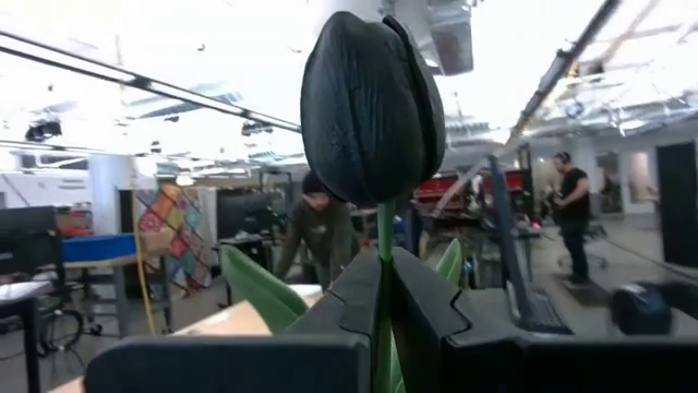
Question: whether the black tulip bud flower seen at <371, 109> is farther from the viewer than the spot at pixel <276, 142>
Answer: no

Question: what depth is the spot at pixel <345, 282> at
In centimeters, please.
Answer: around 8.0 cm

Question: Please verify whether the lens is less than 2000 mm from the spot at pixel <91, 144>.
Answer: no

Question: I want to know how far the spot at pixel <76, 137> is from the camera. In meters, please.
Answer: around 4.451 m

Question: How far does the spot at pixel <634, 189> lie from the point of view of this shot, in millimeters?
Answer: around 4602 mm

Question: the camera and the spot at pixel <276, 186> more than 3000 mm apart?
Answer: yes

